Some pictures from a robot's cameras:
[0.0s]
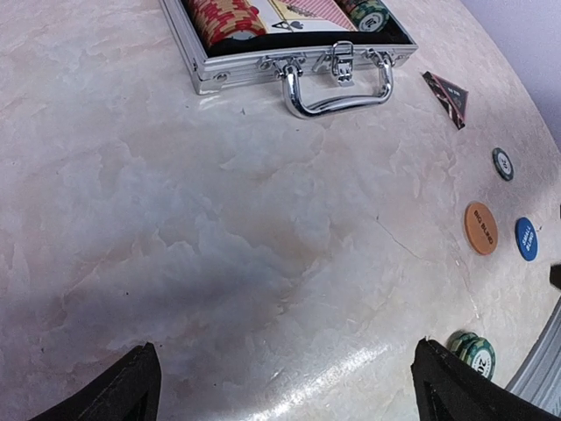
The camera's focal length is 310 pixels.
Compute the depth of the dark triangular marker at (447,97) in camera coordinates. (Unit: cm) 27.0 cm.
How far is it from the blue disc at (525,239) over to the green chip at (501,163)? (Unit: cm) 8.9 cm.
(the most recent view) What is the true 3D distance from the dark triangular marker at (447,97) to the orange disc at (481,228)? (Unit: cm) 13.5 cm.
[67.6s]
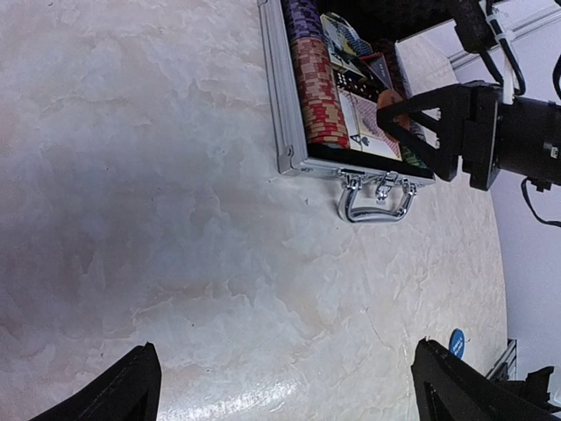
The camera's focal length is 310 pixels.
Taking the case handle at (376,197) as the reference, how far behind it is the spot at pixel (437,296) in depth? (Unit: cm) 6.4 cm.
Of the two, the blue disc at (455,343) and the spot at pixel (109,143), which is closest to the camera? The spot at pixel (109,143).
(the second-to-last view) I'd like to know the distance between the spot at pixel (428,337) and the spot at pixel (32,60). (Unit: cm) 34.9 cm.
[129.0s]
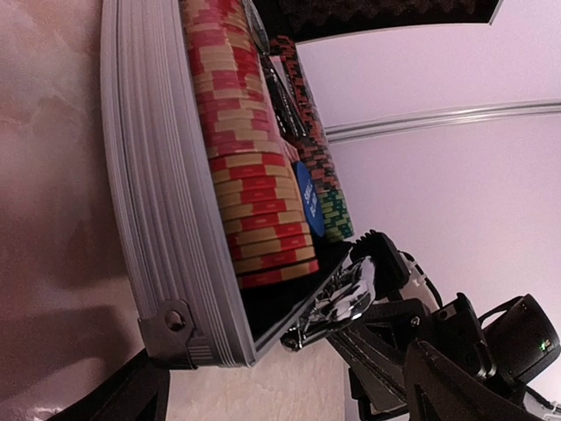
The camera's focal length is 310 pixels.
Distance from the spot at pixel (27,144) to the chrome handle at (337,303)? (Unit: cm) 12.4 cm.
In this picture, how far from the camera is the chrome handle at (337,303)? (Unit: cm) 12.0 cm.
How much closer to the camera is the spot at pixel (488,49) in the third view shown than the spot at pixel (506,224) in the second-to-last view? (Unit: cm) 15.5 cm.
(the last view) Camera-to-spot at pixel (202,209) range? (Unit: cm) 6.8 cm.
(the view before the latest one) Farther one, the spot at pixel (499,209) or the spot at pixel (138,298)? The spot at pixel (499,209).
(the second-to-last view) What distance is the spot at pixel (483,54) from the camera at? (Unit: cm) 16.6 cm.
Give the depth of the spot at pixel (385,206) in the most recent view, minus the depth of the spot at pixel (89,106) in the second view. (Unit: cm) 49.5 cm.
